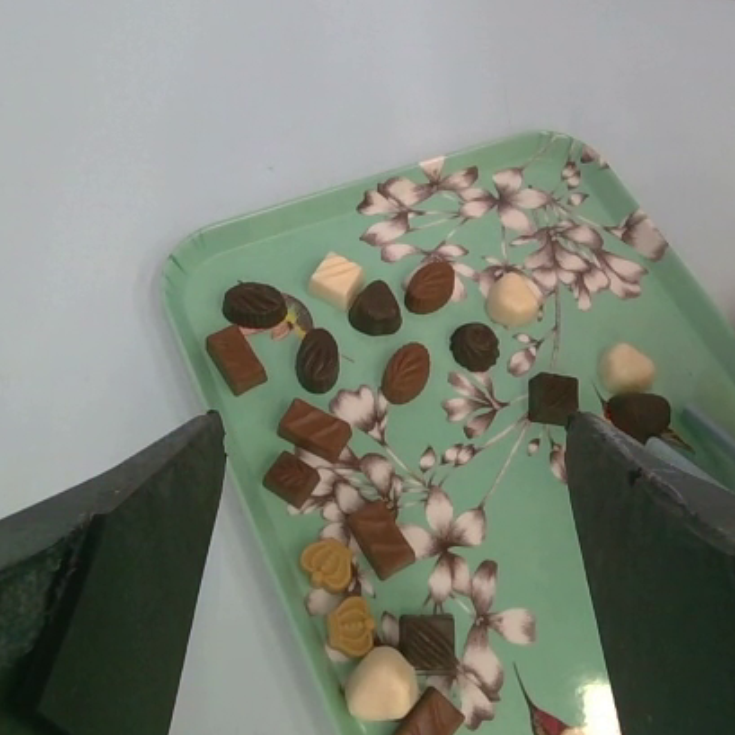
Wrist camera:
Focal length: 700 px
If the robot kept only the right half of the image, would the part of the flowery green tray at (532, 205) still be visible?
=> Yes
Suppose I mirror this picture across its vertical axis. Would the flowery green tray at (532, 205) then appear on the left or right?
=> Left
